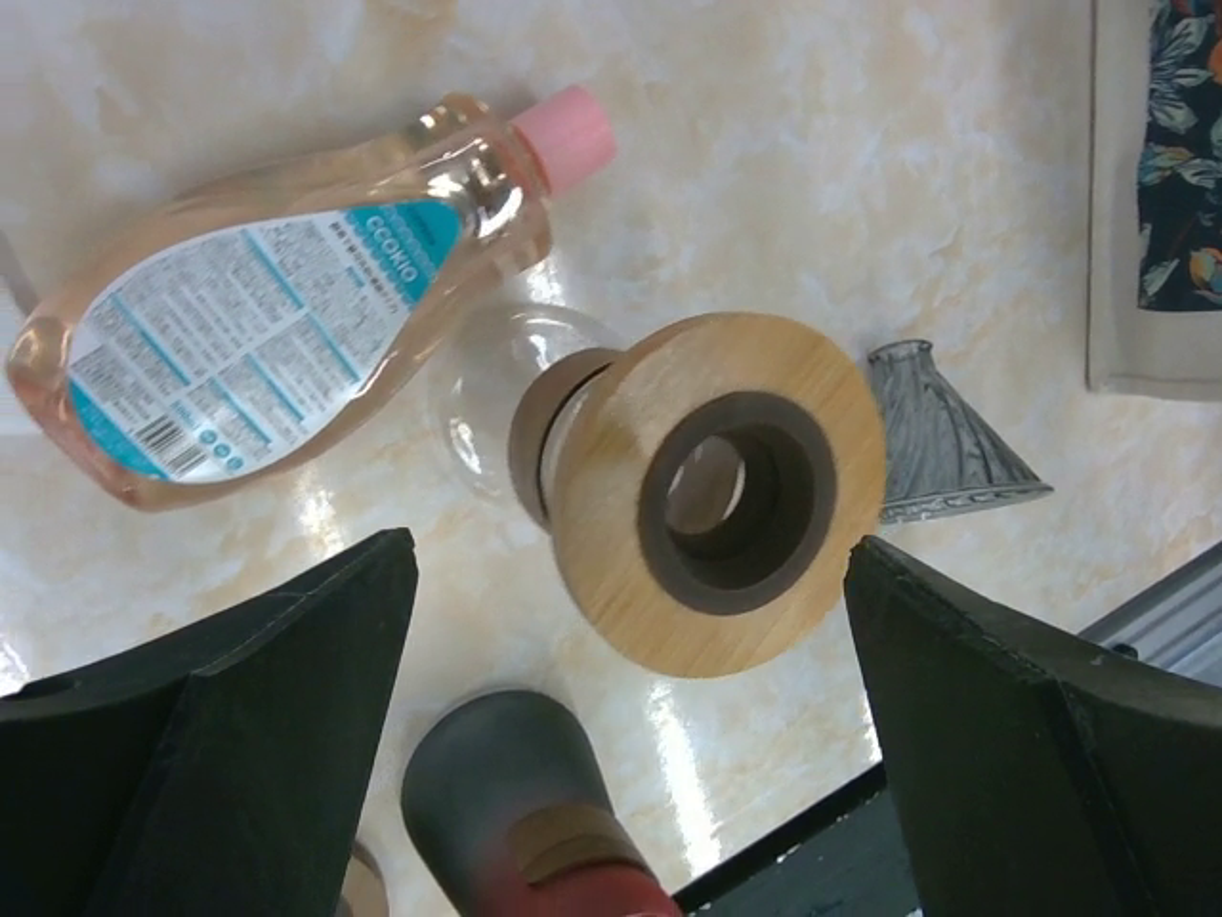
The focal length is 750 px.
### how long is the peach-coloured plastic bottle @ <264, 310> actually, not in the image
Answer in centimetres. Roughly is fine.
20

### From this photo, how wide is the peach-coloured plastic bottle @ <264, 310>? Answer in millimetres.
79

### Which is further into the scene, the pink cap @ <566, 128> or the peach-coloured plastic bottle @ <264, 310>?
pink cap

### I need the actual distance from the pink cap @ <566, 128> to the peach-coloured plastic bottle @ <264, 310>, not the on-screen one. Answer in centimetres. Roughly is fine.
12

